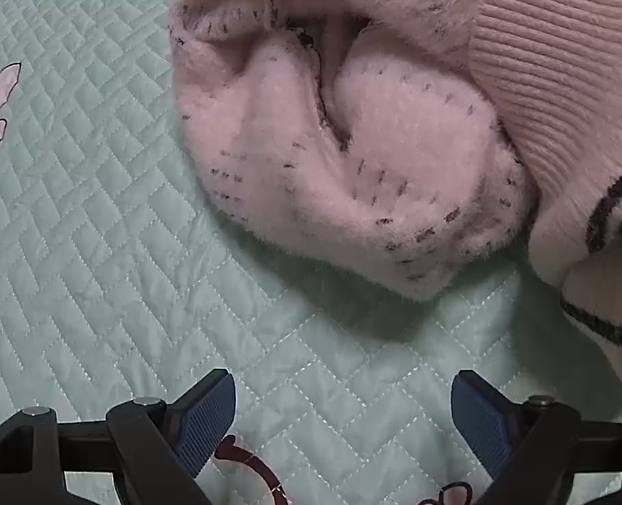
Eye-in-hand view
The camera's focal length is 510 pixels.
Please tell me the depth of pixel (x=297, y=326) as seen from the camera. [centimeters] 21.0 cm
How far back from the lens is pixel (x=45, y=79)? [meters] 0.320 m
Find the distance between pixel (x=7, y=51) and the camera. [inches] 13.9 in
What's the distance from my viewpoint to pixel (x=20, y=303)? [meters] 0.239 m
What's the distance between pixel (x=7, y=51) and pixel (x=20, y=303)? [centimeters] 25.2 cm
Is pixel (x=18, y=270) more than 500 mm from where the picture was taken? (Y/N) N
